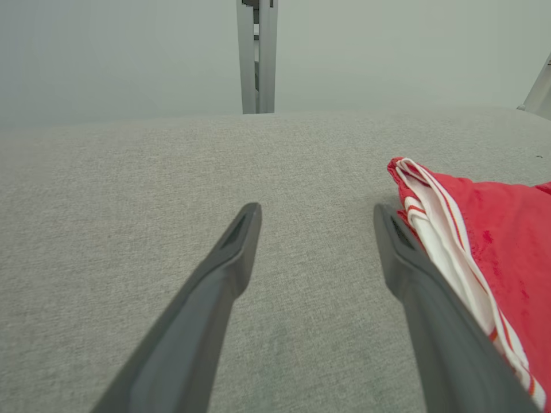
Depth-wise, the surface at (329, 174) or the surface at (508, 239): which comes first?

The surface at (508, 239)

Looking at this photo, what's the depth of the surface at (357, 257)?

188 mm

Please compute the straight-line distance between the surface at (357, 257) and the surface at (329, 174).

97 mm

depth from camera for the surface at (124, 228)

206 mm

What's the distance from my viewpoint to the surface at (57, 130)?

335 mm

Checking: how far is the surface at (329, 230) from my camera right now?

206 mm

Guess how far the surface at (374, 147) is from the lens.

301 mm

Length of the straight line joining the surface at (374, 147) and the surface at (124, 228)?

248 mm

